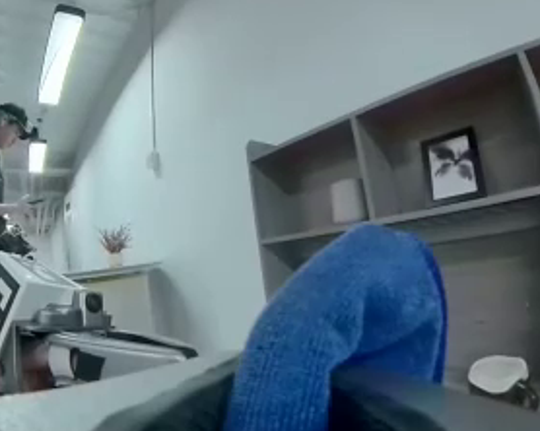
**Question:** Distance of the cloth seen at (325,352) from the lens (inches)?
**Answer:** 3.1

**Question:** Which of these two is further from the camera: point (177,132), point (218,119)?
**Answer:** point (177,132)

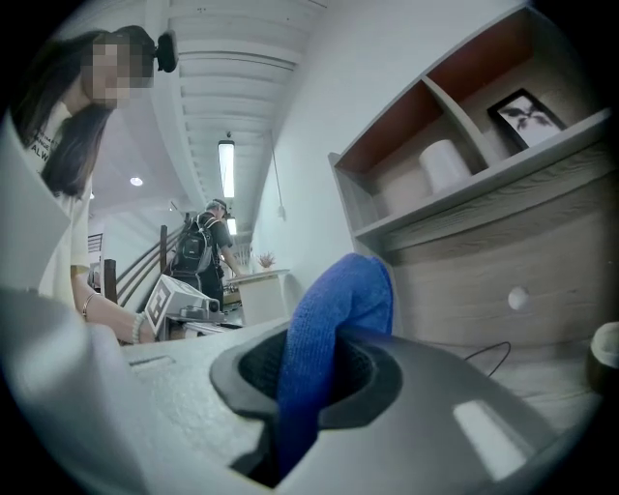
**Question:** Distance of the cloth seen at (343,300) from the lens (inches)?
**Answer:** 3.2

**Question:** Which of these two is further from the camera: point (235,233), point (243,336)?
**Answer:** point (235,233)

